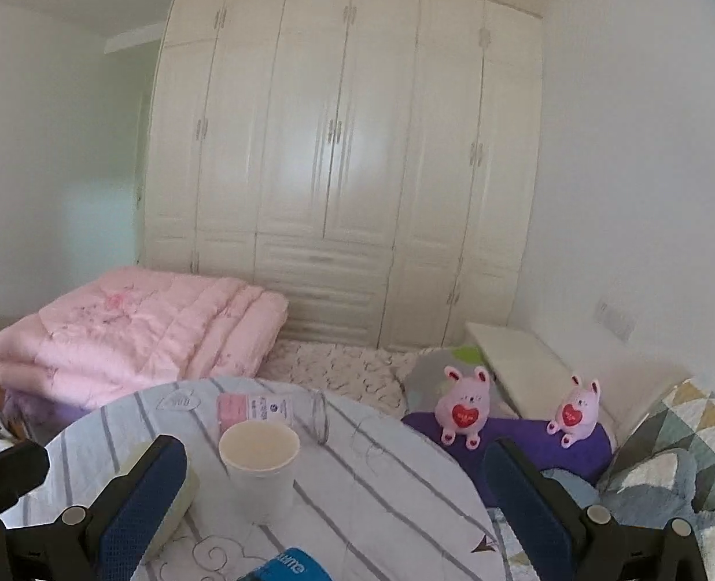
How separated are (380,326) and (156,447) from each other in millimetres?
2022

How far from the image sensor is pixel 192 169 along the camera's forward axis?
189.1 cm

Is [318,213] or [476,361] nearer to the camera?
[476,361]

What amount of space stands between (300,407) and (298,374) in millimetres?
985

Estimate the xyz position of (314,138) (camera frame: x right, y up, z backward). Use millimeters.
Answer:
(-224, 850, -1853)

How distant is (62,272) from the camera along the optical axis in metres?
2.17

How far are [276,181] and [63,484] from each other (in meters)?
1.86

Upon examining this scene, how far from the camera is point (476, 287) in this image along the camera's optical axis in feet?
6.63

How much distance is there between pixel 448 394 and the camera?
27.33 inches

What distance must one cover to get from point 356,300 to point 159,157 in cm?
151.8

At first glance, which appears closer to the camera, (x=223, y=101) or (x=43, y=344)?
(x=43, y=344)

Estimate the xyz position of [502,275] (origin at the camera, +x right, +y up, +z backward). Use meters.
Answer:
(0.855, 0.109, -1.995)

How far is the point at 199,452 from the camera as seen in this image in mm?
359

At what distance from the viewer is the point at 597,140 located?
48.39 inches

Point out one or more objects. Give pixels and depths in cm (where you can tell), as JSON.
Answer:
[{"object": "pink-labelled clear jar", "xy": [271, 408]}, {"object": "white paper cup", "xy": [260, 472], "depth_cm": 25.1}]

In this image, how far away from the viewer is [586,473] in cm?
63.0

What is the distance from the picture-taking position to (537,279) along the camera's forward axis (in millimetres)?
1750
